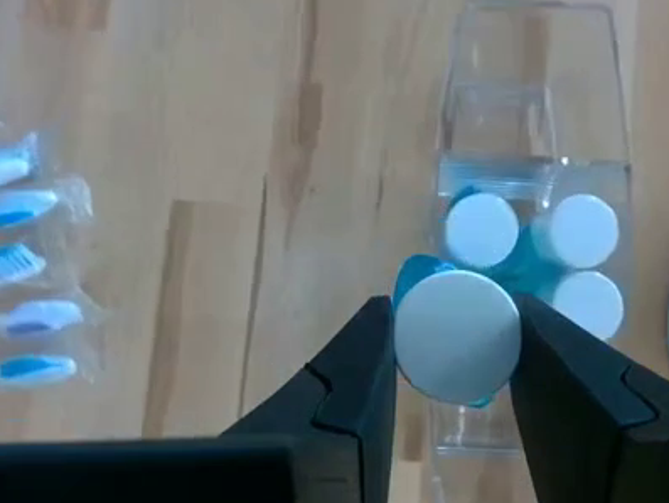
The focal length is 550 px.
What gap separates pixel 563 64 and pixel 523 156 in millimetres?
50

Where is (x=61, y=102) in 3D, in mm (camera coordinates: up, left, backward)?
(73, 131, -282)

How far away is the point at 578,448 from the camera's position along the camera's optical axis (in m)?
0.069

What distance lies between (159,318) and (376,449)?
8.65 inches

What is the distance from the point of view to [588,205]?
0.515 ft

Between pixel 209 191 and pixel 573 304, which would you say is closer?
pixel 573 304

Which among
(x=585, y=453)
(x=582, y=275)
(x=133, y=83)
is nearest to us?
(x=585, y=453)

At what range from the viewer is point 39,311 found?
0.266 m

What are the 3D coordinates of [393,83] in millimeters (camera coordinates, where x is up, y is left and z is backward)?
(82, -29, -263)

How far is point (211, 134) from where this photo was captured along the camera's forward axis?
0.272m

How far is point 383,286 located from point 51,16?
0.211 m

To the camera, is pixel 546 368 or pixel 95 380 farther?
pixel 95 380

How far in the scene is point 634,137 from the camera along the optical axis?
24.7 cm

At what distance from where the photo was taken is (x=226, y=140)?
271 millimetres

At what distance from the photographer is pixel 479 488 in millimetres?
250

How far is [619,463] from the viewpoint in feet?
0.194

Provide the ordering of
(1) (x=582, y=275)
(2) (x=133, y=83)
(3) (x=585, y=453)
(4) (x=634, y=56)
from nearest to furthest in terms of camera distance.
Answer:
(3) (x=585, y=453), (1) (x=582, y=275), (4) (x=634, y=56), (2) (x=133, y=83)

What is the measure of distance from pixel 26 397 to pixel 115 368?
44 mm

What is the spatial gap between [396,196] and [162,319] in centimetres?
12.5

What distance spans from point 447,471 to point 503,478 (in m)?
0.026

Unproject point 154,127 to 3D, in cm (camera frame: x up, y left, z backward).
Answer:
(6.0, 8.6, -27.6)

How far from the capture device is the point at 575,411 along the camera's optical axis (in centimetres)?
7.0
